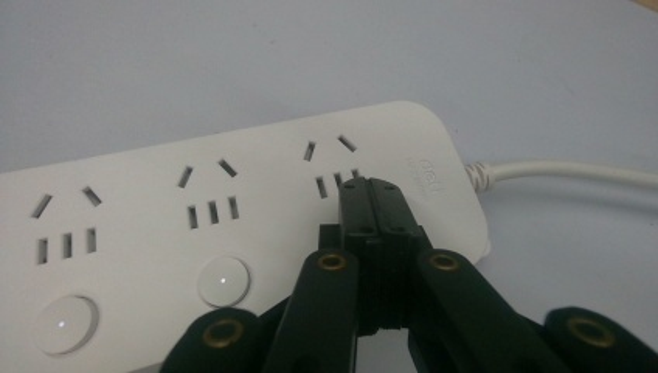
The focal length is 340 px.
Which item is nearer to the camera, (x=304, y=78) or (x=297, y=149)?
(x=297, y=149)

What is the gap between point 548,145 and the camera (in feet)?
0.590

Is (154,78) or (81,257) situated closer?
(81,257)

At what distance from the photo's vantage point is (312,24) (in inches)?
7.66

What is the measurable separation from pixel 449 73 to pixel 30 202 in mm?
199

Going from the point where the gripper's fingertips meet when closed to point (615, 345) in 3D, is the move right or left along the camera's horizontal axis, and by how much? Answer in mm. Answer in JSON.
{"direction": "right", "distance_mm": 35}

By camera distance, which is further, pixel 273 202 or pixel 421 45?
pixel 421 45

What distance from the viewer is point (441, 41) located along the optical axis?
201mm

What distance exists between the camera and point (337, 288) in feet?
0.209

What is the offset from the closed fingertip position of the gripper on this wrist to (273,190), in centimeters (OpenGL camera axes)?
(-2.8, 0.5, -0.9)

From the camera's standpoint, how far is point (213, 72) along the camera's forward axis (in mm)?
174

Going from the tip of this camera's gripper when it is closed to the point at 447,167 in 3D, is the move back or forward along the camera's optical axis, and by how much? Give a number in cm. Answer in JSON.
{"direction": "forward", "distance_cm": 1.9}

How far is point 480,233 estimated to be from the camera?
0.121 m

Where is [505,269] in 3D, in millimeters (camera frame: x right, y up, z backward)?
(79, -37, -150)

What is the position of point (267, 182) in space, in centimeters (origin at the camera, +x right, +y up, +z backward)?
(-2.2, 0.1, -12.2)

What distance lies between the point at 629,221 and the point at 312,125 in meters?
0.163

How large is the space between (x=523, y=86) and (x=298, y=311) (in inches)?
7.76

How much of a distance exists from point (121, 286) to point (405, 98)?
0.503 feet

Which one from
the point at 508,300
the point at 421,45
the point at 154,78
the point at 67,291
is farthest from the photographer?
the point at 421,45

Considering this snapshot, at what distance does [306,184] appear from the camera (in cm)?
12.3

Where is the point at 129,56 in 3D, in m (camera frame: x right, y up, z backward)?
(-0.102, 0.067, -0.172)

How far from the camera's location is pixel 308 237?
4.53 inches

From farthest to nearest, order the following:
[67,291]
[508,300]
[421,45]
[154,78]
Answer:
1. [421,45]
2. [154,78]
3. [508,300]
4. [67,291]

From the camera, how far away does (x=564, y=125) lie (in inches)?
7.33

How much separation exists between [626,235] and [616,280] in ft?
0.081

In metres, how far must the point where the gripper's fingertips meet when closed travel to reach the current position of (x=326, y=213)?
0.012
